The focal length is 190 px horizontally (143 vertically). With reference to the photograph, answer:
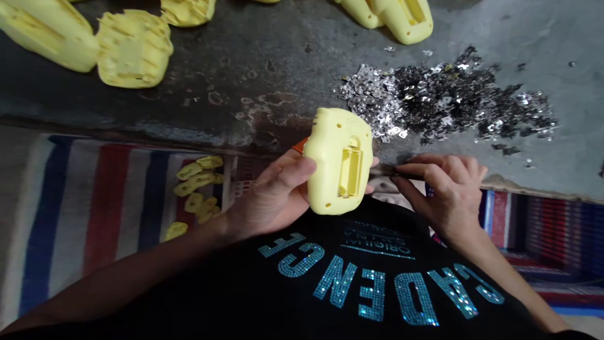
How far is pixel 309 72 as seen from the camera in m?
0.24

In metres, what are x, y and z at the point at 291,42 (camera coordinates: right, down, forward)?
(-0.012, -0.215, 0.244)

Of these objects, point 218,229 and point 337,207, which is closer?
point 337,207

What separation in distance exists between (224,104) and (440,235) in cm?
31.9

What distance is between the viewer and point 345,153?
0.509 feet

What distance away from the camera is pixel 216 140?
25.0cm

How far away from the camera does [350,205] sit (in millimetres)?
156

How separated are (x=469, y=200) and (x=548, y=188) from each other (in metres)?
0.17

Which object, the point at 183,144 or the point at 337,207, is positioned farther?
the point at 183,144

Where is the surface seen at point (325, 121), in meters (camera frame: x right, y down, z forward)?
(0.018, -0.049, 0.140)

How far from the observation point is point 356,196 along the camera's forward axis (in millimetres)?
159

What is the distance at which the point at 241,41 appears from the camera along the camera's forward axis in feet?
0.83

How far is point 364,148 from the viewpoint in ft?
0.53

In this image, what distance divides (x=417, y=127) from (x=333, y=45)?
0.589ft

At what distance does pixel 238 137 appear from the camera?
24.5 centimetres

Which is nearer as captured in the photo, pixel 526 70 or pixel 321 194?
pixel 321 194

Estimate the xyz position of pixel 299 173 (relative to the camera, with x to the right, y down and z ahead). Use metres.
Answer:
(-0.001, 0.003, 0.134)

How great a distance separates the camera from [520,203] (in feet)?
2.40

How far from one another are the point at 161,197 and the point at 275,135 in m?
0.96

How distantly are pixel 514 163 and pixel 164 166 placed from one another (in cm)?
117.4

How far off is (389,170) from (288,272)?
0.542ft
